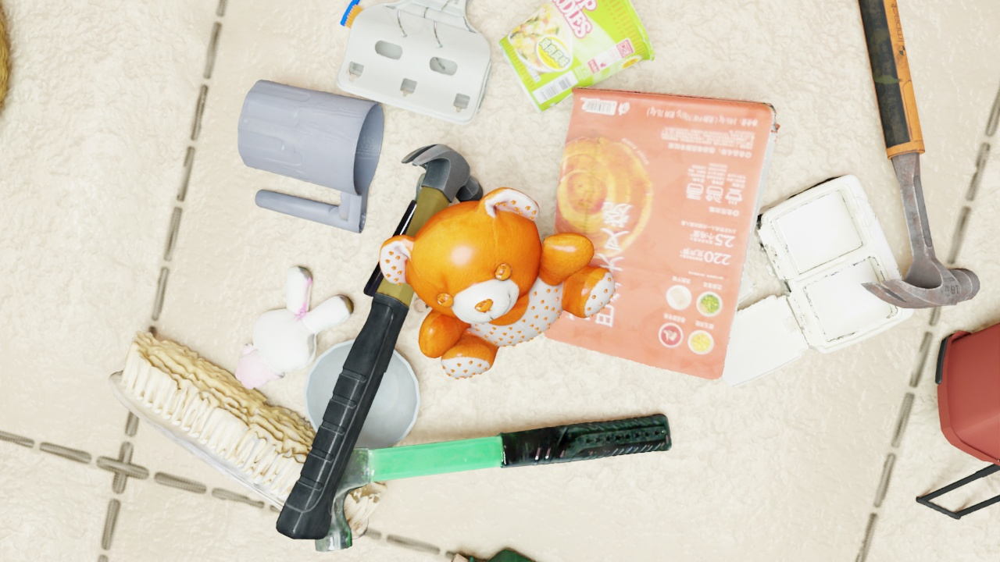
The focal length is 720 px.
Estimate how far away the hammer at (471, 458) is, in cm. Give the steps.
Edge pixels: (315, 541), (669, 433)
Physical size across the view: about 32.3 cm
Apparent size = sqrt((669 - 315)^2 + (541 - 433)^2) = 370 px
Depth = focal length * physical size / apparent size = 720 * 32.3 / 370 = 62.9 cm
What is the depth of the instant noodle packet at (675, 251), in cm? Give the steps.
Edge pixels: (677, 94), (625, 358)
Physical size across the view: about 22.6 cm
Apparent size = sqrt((677 - 625)^2 + (358 - 94)^2) = 269 px
Depth = focal length * physical size / apparent size = 720 * 22.6 / 269 = 60.5 cm
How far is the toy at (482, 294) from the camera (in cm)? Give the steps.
Edge pixels: (418, 341), (594, 248)
Physical size across the view: about 15.4 cm
Apparent size = sqrt((594 - 418)^2 + (341 - 248)^2) = 199 px
Depth = focal length * physical size / apparent size = 720 * 15.4 / 199 = 55.7 cm
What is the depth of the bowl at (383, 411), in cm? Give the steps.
Edge pixels: (304, 394), (420, 394)
Physical size across the view: about 10.7 cm
Apparent size = 420 - 304 = 116 px
Depth = focal length * physical size / apparent size = 720 * 10.7 / 116 = 66.4 cm
